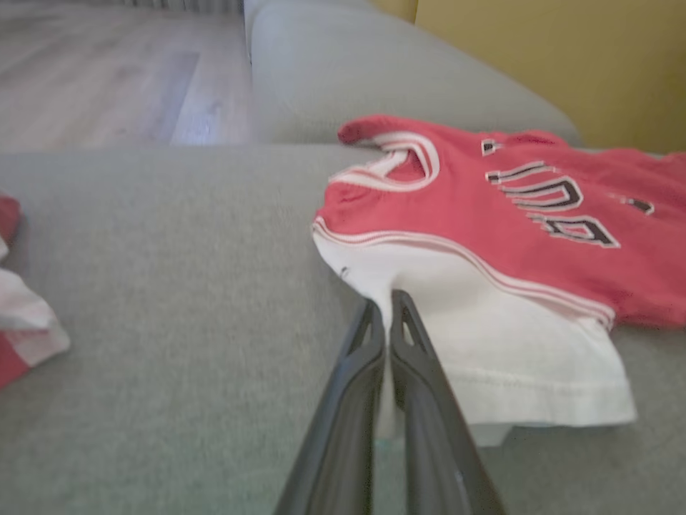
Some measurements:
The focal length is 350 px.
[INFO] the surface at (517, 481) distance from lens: 112 millimetres
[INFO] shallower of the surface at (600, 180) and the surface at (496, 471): the surface at (496, 471)
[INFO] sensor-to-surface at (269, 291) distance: 170 millimetres
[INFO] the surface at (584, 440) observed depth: 122 millimetres
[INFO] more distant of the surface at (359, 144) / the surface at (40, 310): the surface at (359, 144)
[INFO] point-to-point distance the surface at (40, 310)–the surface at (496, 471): 176 millimetres
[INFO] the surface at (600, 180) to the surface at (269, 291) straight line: 296 millimetres
